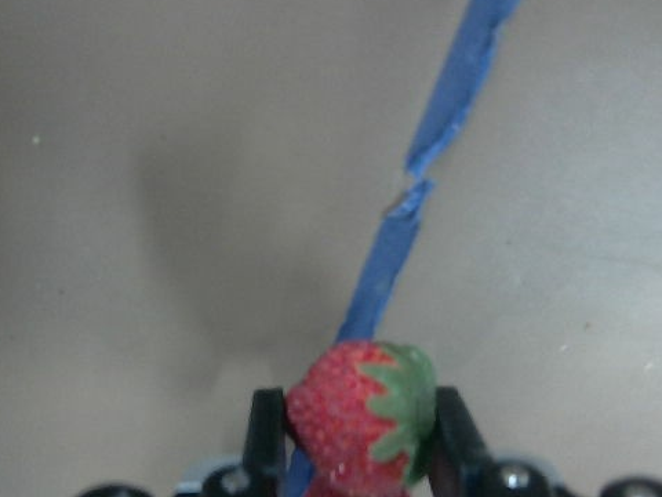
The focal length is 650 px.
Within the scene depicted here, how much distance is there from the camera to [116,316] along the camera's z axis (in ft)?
0.462

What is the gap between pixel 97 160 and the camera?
123mm

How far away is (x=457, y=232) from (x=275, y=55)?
59mm

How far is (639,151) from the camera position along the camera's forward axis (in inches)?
5.94

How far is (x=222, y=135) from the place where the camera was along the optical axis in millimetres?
126

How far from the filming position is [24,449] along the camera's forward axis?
154 mm

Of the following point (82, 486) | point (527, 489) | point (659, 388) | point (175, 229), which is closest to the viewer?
point (527, 489)

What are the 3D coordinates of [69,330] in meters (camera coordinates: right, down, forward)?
(-0.058, 0.018, 0.140)

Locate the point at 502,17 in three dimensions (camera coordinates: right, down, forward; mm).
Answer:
(33, -44, 127)

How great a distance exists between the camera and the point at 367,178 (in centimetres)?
13.8

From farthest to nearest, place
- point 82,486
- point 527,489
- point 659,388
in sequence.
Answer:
point 659,388
point 82,486
point 527,489

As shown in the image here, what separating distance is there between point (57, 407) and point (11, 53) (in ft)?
0.269

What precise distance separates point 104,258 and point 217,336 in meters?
0.032

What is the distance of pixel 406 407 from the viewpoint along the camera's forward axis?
0.139 metres

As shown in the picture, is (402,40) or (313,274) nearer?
(402,40)

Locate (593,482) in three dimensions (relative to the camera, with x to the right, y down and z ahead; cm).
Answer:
(8.8, 7.8, 21.5)

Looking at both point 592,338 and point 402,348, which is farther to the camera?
point 592,338

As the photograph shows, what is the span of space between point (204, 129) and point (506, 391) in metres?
0.113

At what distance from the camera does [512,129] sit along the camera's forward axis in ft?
0.460

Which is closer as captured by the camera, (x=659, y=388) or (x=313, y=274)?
(x=313, y=274)

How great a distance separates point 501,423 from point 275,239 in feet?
0.312

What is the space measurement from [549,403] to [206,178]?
0.123 metres

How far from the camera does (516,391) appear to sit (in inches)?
7.22
